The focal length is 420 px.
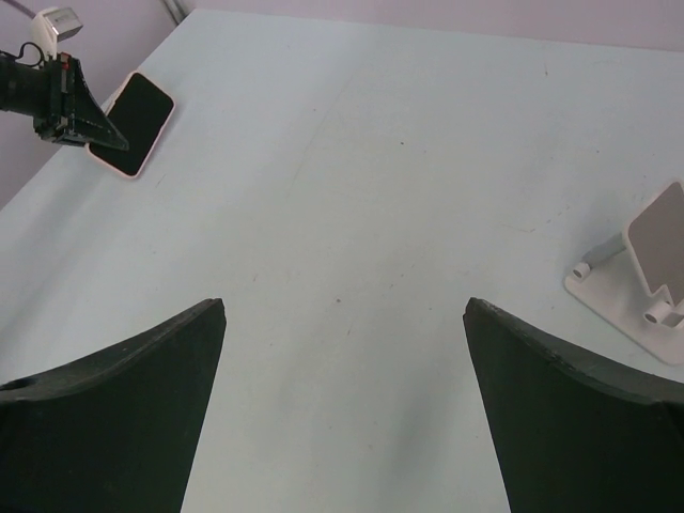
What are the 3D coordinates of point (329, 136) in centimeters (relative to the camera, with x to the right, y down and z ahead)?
(-2.3, -16.5, 56.0)

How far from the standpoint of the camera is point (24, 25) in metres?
0.644

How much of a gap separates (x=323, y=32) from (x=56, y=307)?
1.860 feet

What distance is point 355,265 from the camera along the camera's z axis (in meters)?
0.454

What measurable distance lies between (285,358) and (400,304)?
12.7 centimetres

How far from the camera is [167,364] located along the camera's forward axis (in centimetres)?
10.3

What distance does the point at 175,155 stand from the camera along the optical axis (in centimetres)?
61.2

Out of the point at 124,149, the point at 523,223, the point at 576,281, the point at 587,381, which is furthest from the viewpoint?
the point at 124,149

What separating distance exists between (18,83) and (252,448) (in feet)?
1.562

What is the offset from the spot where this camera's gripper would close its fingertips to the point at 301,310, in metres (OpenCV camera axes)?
(-0.046, 0.037, 0.292)

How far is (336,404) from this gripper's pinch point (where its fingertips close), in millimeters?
264

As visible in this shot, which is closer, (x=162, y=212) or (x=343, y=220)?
(x=343, y=220)

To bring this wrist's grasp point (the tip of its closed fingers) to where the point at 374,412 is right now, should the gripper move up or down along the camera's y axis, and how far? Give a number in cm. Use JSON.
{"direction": "down", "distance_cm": 12.1}

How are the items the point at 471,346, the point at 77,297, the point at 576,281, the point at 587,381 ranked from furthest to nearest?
1. the point at 77,297
2. the point at 576,281
3. the point at 471,346
4. the point at 587,381

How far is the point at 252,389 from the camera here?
41.1 centimetres

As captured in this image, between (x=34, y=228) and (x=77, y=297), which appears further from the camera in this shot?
(x=34, y=228)

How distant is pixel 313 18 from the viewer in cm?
71.0

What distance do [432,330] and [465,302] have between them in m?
0.043

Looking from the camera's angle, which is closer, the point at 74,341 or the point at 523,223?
the point at 523,223

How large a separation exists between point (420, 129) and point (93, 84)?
24.40 inches

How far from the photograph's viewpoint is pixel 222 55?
71.6 centimetres

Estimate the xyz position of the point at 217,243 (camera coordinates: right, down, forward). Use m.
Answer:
(-0.158, -0.020, 0.511)

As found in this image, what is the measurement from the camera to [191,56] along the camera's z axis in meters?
0.736

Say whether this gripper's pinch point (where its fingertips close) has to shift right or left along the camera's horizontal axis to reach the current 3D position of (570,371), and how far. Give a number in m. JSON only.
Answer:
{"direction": "right", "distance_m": 0.045}

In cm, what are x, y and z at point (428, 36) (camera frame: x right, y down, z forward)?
(12.1, -33.3, 62.0)

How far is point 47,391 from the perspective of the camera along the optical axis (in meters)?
0.069

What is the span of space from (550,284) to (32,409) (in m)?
0.414
